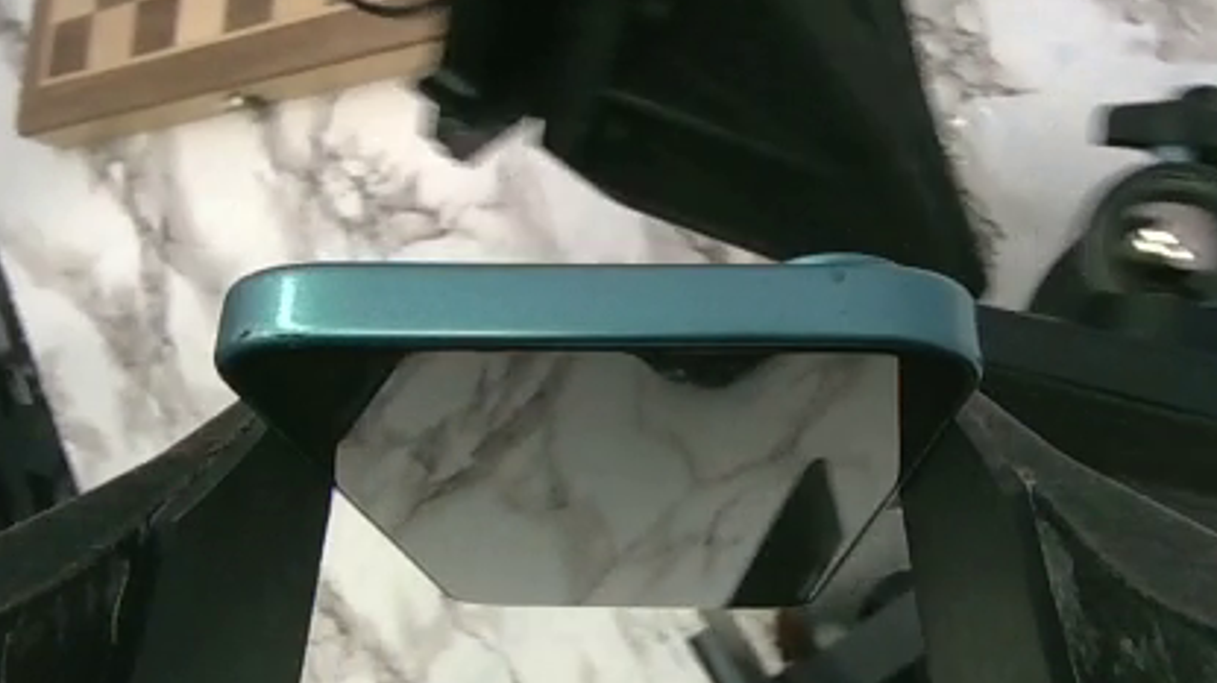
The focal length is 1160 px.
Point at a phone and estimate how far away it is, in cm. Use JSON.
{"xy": [567, 435], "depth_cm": 11.9}
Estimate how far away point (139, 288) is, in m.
0.542
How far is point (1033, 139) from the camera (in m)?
0.365
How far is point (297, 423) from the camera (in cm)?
11.7
